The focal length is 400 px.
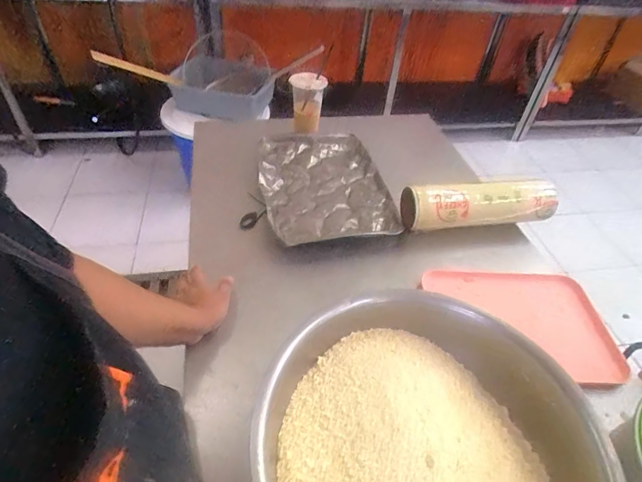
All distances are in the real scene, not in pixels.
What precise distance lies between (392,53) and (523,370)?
2362mm

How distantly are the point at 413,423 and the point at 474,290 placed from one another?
0.358 metres

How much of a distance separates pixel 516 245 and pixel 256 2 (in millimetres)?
2041

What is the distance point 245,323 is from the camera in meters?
0.713

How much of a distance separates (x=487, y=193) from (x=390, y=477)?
2.001 ft

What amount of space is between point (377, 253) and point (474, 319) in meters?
0.324

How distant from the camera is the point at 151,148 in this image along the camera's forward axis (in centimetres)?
252.1

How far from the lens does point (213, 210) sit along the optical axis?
89.2 centimetres

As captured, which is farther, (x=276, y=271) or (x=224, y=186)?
(x=224, y=186)

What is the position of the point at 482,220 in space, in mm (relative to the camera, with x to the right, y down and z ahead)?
(340, -42, 850)

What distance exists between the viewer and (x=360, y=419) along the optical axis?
48.1 cm

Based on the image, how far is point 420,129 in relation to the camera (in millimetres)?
1247

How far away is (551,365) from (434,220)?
384 mm

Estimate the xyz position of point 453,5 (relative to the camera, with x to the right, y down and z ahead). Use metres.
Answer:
(0.700, -1.243, 2.133)

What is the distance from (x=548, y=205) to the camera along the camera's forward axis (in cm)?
86.0

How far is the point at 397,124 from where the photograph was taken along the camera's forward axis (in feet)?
4.141

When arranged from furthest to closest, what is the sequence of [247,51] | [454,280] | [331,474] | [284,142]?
[247,51] → [284,142] → [454,280] → [331,474]

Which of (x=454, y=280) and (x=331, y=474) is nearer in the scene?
(x=331, y=474)

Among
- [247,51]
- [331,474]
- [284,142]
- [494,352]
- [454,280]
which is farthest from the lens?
[247,51]

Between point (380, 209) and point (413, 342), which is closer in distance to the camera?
point (413, 342)

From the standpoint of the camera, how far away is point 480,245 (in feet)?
2.893

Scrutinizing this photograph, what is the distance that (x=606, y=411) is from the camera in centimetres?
60.9

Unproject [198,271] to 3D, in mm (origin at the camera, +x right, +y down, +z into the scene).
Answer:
(-217, 54, 714)
